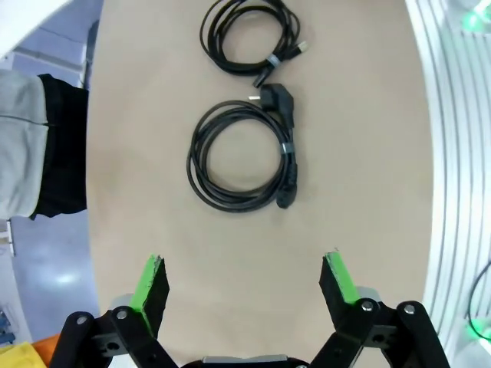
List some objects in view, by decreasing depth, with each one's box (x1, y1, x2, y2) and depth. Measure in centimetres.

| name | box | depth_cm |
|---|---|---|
| coiled black power cable | [186, 100, 298, 213] | 36.1 |
| coiled black power cable | [199, 0, 308, 87] | 34.3 |

